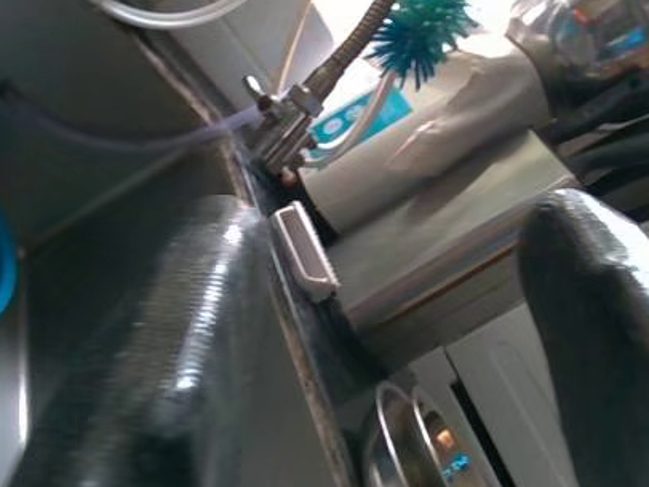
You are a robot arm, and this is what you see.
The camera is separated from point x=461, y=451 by 47.6 cm.
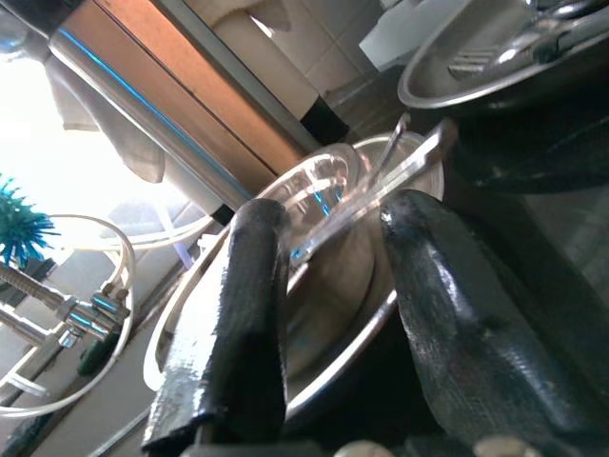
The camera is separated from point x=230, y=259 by 7.0 cm.
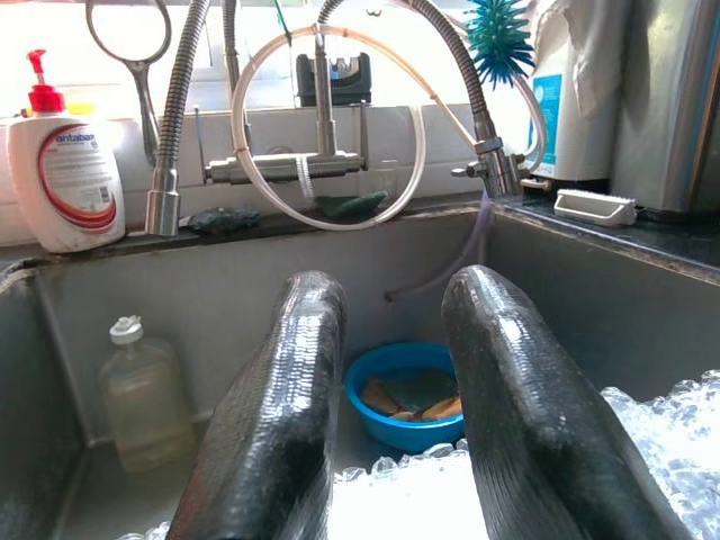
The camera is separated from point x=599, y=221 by 44.9 cm.
